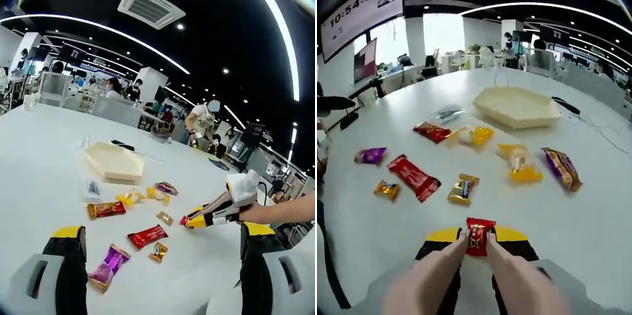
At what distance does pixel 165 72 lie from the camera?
200.27 inches

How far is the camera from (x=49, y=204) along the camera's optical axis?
0.660 feet

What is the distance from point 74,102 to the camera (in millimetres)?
2053

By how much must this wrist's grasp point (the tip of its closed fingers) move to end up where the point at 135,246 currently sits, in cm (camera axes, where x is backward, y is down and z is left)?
(-9.3, 10.9, 4.0)

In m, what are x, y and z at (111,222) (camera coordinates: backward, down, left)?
(-0.251, 0.133, 0.094)

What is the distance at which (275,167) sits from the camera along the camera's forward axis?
392.6 centimetres

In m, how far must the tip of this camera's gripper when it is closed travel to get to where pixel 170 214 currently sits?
0.262

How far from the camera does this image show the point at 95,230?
213 millimetres

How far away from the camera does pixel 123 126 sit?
1046 millimetres

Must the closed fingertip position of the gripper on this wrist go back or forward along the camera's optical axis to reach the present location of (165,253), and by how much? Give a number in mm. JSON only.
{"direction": "forward", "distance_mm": 109}

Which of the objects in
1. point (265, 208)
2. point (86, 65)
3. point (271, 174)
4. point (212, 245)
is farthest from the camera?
point (86, 65)

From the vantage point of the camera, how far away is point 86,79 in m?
4.888

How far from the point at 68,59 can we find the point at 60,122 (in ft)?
7.855

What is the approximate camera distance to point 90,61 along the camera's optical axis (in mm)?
4744

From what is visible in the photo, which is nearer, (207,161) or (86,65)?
(207,161)

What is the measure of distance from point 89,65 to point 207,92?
215.71 inches

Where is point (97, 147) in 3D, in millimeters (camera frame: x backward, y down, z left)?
(-473, -38, 219)

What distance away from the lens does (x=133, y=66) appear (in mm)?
5360

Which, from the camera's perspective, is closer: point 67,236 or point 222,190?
point 67,236

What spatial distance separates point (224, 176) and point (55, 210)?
1.153 meters

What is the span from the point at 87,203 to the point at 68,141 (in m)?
0.310

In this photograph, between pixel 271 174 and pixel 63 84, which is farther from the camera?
pixel 271 174

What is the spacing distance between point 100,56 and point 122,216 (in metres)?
6.926

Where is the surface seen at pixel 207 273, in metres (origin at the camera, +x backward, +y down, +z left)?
(-0.205, 0.247, -0.105)

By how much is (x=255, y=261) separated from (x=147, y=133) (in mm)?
1198

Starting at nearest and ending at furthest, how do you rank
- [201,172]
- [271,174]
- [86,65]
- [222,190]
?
1. [222,190]
2. [201,172]
3. [271,174]
4. [86,65]

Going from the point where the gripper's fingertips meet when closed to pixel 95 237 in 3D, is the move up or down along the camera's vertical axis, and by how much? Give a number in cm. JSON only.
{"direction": "down", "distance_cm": 8.8}
